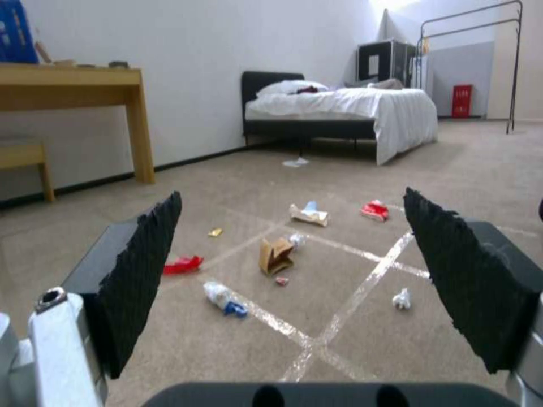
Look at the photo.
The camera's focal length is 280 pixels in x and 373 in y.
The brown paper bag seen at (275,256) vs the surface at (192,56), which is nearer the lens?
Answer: brown paper bag seen at (275,256)
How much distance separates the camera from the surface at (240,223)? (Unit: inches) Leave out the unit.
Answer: 63.8
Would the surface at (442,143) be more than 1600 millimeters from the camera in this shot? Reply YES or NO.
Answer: YES.
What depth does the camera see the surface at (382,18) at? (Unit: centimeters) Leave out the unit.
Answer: 706.0
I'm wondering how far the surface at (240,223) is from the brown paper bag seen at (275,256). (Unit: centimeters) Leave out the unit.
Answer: 53.2
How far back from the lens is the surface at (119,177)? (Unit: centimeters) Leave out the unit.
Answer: 276.9
